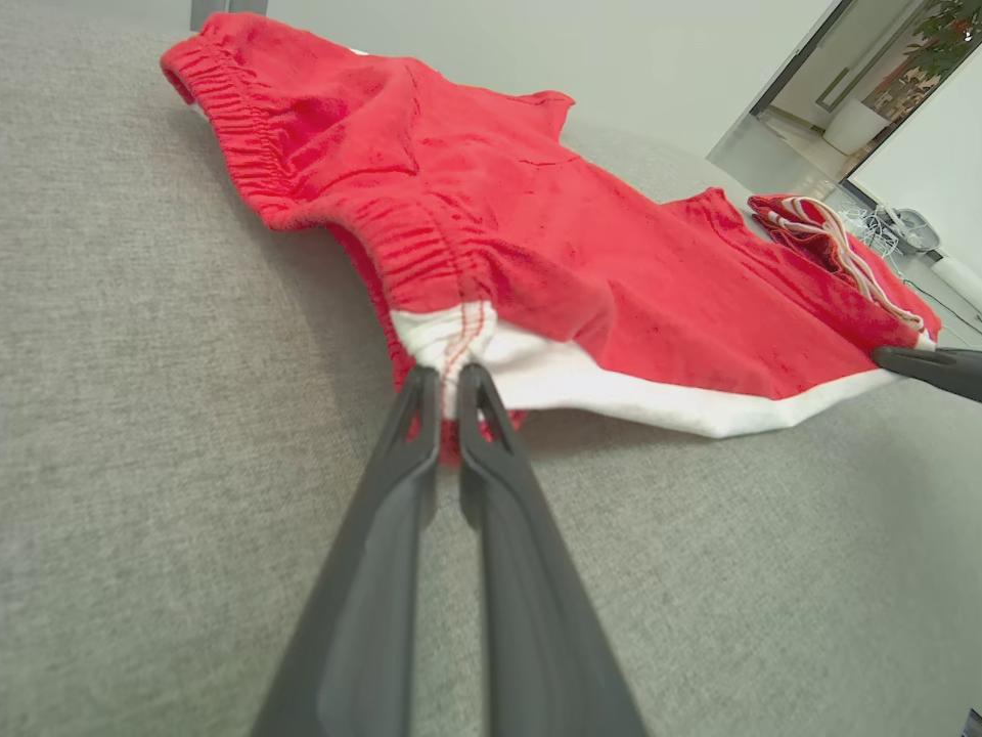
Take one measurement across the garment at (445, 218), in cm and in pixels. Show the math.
Real span: about 29.5 cm
Edges: (169, 50), (784, 426)
Apparent span = sqrt((784 - 169)^2 + (426 - 50)^2) = 721 px
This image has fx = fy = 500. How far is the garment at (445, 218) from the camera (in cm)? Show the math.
Distance = focal length * real span / apparent span = 500 * 29.5 / 721 = 20.5 cm
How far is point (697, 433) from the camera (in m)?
0.199
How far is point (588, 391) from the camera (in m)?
0.163
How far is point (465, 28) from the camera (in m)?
0.646
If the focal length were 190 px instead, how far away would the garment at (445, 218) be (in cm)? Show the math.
Distance = focal length * real span / apparent span = 190 * 29.5 / 721 = 7.8 cm
